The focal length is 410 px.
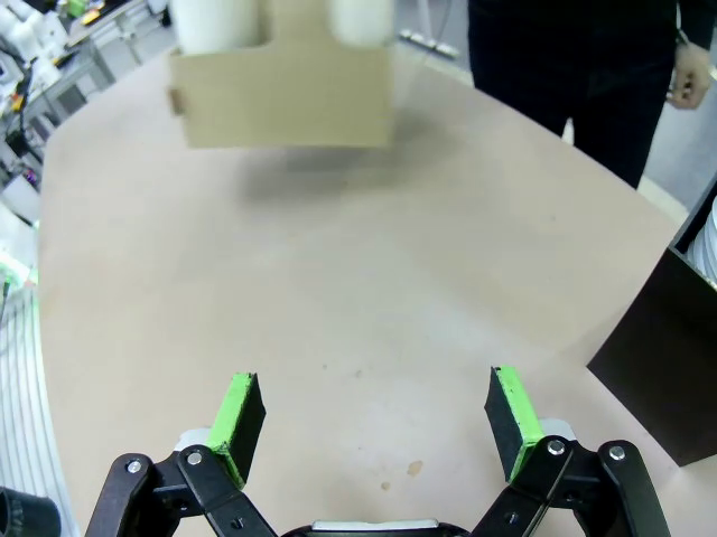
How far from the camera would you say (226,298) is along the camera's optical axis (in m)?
0.35

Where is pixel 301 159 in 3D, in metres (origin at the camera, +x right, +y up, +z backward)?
(-0.062, 0.130, -0.433)

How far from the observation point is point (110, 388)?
0.32 m

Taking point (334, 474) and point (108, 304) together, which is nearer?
point (334, 474)

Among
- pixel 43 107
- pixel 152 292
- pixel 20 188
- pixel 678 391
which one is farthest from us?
pixel 20 188

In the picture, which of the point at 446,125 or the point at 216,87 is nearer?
the point at 216,87

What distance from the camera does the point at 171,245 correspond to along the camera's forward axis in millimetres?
405

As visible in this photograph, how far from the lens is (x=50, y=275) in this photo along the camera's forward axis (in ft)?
1.43

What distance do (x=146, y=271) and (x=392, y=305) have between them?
0.865 ft

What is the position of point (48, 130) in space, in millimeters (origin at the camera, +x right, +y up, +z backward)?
(-1939, 926, -1914)

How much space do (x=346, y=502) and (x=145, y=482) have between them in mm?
195

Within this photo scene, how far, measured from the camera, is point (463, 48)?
2.24m

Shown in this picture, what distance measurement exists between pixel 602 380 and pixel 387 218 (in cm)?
22.5

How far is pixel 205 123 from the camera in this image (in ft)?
1.04

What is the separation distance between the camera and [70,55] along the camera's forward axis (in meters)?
1.73

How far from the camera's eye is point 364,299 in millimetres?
322

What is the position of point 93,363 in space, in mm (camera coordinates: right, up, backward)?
(-264, -85, -343)

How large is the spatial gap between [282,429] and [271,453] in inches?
0.79

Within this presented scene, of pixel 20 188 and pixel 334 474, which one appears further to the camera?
pixel 20 188

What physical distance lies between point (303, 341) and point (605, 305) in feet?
0.78

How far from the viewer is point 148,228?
429 millimetres

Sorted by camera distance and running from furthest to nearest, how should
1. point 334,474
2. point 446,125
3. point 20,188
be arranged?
point 20,188 → point 446,125 → point 334,474

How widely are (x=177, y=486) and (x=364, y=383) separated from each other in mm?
208
